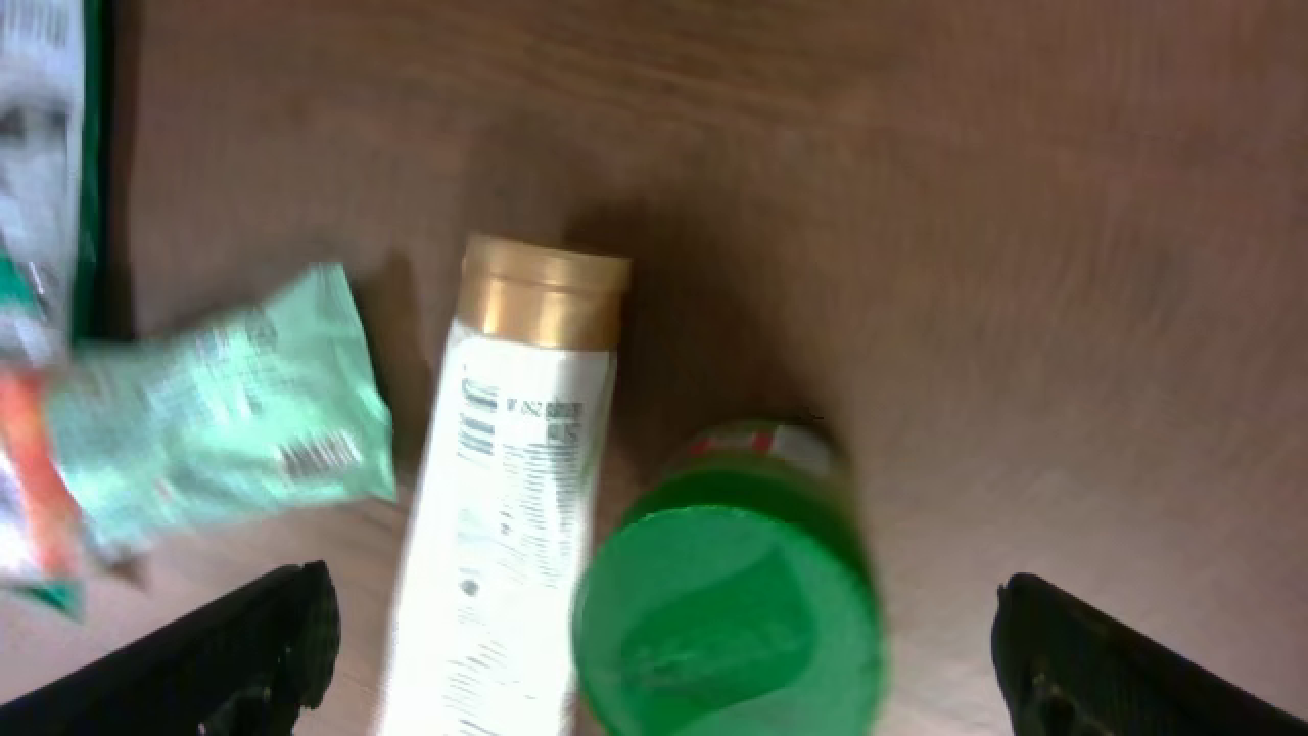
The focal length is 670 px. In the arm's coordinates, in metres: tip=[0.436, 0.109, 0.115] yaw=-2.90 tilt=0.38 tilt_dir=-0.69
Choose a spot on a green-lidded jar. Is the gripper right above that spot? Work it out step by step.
Green-lidded jar: at (728, 647)
Spot straight below the gripper: (694, 516)
Error right in the image ≈ 0.008 m
Error up in the image ≈ -0.028 m
Image right, in the arm's axes = (cos(yaw), sin(yaw)) = (cos(-2.90), sin(-2.90)) = (-0.971, -0.239)
Image up, in the arm's axes = (-sin(yaw), cos(yaw)) = (0.239, -0.971)
Move = error right × image right + error up × image up = 0.008 × (-0.971, -0.239) + (-0.028) × (0.239, -0.971) = (-0.014, 0.025) m
Goal = tip + move = (0.436, 0.109) + (-0.014, 0.025) = (0.422, 0.134) m
Length of the move = √((-0.014)² + 0.025²) = 0.029 m
Lined up (within 0.02 m)? 0.029 ≥ 0.02, so no
